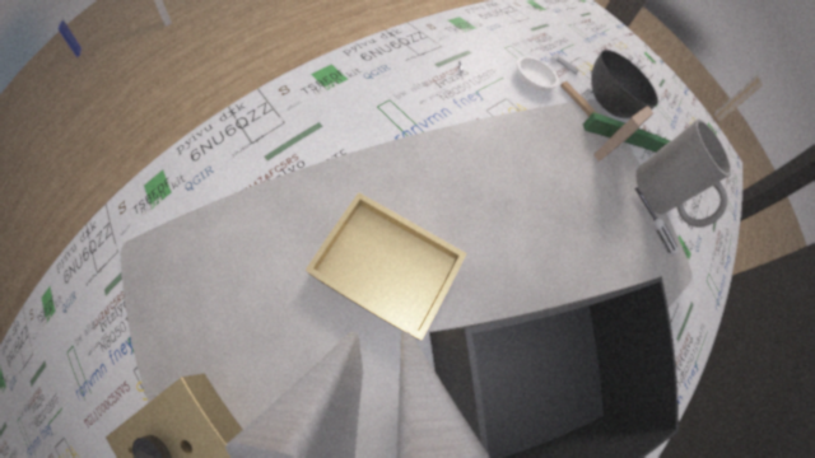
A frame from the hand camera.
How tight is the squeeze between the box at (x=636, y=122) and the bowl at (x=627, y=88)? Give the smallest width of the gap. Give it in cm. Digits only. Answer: 3.1
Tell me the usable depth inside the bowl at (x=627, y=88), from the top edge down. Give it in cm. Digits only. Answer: 4.9
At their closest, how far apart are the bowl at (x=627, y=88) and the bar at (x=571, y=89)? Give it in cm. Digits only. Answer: 2.1
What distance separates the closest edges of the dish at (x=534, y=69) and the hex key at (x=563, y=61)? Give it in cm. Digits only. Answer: 3.9
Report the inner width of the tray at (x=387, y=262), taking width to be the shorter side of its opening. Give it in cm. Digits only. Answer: 6.0
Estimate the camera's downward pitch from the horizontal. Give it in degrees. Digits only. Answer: 69
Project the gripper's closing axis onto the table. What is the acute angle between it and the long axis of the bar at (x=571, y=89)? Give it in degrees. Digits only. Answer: 57
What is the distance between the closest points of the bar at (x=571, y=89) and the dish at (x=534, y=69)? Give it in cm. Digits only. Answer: 0.9
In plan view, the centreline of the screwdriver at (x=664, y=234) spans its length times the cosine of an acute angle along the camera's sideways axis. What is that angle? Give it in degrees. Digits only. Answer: 58
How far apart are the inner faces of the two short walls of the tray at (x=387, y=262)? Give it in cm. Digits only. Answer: 8.2
